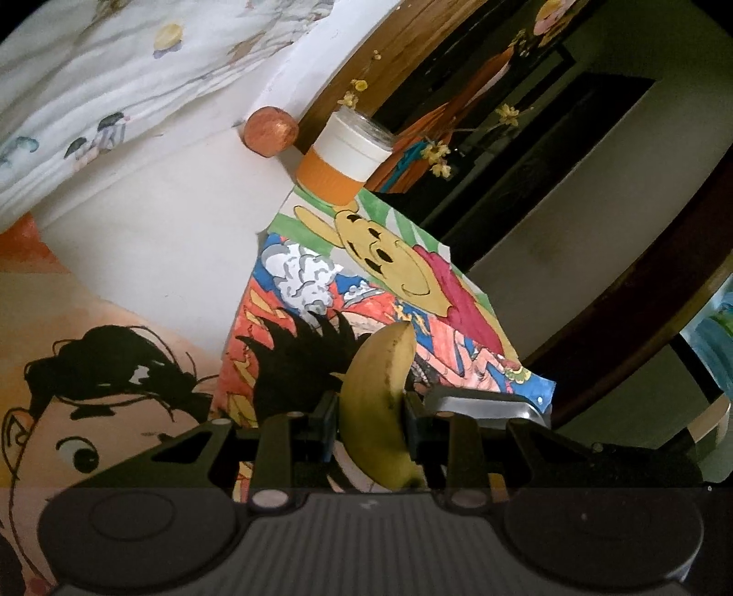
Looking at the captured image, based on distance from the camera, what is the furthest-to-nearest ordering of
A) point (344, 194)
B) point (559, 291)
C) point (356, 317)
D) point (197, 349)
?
point (559, 291), point (344, 194), point (356, 317), point (197, 349)

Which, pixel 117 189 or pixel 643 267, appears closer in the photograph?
pixel 117 189

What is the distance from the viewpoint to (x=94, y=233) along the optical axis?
13.7 centimetres

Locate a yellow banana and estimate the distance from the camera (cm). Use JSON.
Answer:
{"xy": [376, 404], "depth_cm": 14.4}

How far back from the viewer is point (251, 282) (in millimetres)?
211

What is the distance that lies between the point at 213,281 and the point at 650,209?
1359 mm

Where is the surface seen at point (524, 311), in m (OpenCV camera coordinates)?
(0.616, -0.024, 1.254)

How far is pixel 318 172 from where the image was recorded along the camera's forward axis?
0.36 m

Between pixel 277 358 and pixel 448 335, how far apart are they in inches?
7.12

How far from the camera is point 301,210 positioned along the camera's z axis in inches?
13.12

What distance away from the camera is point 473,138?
6.857ft

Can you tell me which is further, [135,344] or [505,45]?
[505,45]

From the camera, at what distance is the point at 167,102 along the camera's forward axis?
0.417 ft

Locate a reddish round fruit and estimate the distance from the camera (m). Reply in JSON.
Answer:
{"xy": [270, 131], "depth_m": 0.334}

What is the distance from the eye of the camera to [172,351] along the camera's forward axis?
139mm

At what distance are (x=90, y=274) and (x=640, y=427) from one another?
3.190ft

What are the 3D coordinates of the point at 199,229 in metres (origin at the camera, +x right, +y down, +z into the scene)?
(-0.116, -0.060, 0.206)

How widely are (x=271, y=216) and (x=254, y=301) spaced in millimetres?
117

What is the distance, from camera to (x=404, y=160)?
0.93 meters
